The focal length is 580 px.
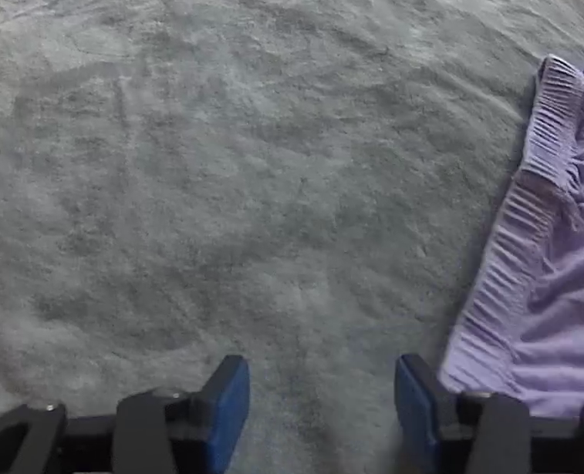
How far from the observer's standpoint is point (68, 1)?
0.838 feet

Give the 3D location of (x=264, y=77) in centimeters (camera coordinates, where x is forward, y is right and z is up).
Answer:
(24.7, -1.2, 7.0)

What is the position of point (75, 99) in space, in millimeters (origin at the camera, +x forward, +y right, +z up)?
(223, -90, 56)

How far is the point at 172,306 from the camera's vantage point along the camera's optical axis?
18.7cm

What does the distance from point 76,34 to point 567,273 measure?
24.1 cm

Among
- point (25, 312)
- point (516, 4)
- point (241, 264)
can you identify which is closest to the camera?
point (25, 312)

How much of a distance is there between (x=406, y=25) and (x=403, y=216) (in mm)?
121

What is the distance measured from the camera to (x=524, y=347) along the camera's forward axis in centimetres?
20.0

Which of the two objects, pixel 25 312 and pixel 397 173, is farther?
pixel 397 173

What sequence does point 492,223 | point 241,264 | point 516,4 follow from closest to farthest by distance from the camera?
point 241,264 → point 492,223 → point 516,4

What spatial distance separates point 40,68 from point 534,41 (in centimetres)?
27.1

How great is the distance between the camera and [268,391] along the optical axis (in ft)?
0.589

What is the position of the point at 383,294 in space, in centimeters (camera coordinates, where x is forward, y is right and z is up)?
(20.6, 3.3, -2.1)

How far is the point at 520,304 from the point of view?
0.670 ft

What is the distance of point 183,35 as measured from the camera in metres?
0.254

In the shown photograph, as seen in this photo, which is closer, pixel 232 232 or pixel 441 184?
pixel 232 232

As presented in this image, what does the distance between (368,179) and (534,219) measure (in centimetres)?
7.0

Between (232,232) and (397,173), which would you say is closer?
(232,232)

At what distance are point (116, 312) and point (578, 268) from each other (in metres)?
0.180

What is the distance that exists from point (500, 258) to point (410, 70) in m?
0.107

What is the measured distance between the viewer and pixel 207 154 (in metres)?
0.220

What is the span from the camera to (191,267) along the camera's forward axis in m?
0.195

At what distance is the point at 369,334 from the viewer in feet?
0.643
